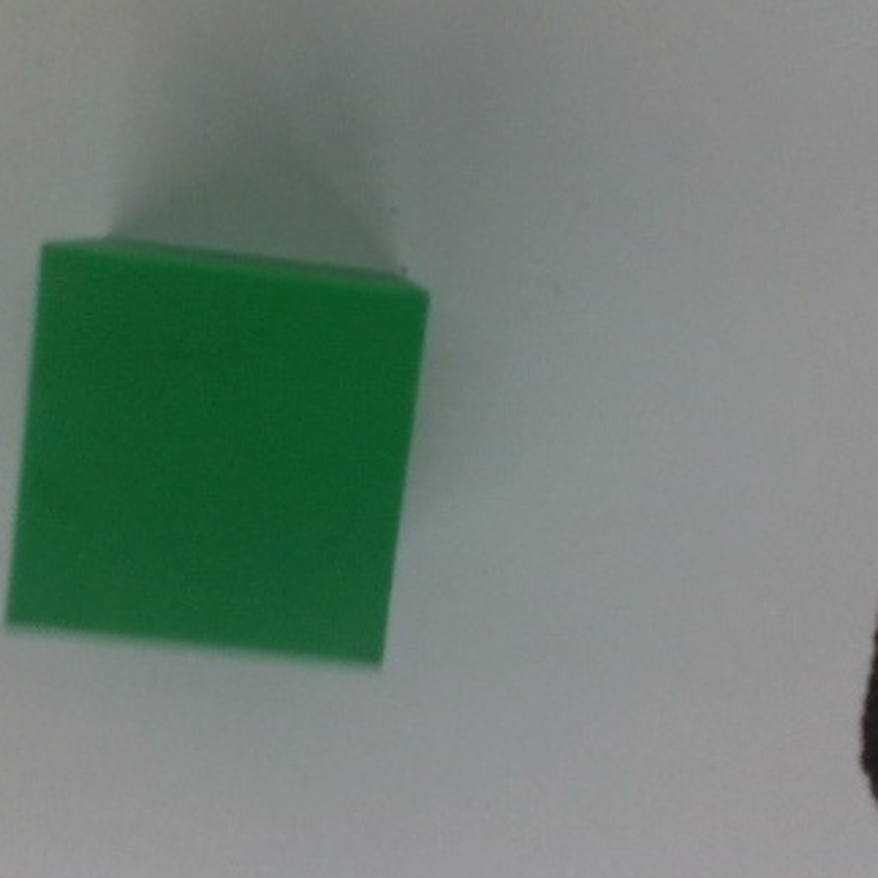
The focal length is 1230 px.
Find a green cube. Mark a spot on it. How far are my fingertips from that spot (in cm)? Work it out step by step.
Where the fingertips would meet: at (381, 690), depth ≈ 11.9 cm
Green cube: at (216, 452), depth ≈ 15.6 cm
Forward = object depth - fingertip depth = 15.6 - 11.9 = 3.7 cm
Right of the fingertips ≈ -2.0 cm
Down from the fingertips ≈ -2.1 cm
Total distance = √(forward² + right² + down²) = √(3.7² + (-2.0)² + (-2.1)²) = 4.7 cm
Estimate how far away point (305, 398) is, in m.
0.155
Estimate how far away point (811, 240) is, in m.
0.206
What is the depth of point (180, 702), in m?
0.215
